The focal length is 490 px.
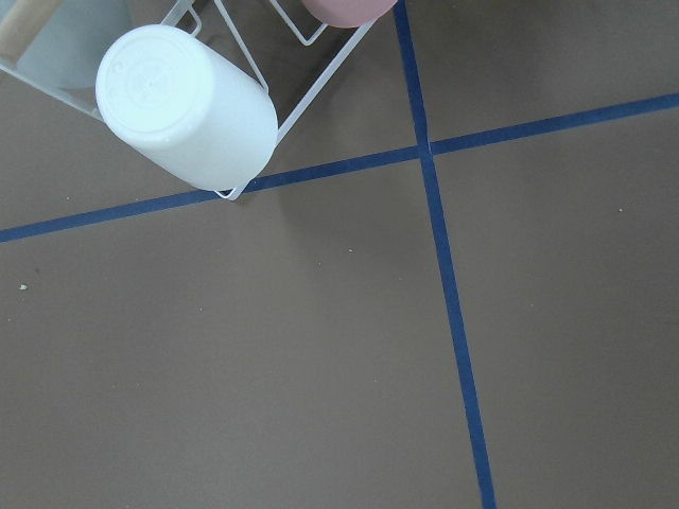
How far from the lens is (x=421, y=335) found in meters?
0.363

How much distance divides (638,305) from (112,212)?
400 millimetres

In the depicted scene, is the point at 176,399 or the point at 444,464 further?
the point at 176,399

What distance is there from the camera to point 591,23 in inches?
13.77

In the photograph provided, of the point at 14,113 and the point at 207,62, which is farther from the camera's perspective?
the point at 14,113

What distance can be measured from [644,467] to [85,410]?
16.63 inches

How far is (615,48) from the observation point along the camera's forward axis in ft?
1.140

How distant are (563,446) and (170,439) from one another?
29.5 cm

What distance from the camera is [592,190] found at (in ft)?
1.144

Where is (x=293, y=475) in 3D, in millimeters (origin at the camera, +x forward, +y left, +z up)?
(375, 35, -166)

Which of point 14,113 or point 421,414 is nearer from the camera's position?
point 421,414

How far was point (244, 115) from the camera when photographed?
0.821 ft

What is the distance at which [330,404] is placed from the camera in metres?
0.372

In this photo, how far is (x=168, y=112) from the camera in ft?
0.719

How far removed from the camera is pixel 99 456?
0.396 metres

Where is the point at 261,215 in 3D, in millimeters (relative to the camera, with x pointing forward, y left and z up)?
(381, 61, 32)

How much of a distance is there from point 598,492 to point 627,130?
255 mm

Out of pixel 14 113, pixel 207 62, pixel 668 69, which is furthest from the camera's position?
pixel 14 113

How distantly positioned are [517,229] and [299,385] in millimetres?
198

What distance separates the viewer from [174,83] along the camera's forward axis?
21.8cm

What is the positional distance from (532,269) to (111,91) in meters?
0.286

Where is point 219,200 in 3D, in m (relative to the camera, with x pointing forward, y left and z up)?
(0.386, 0.094, 0.044)

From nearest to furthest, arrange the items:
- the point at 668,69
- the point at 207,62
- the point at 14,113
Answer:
the point at 207,62 → the point at 668,69 → the point at 14,113
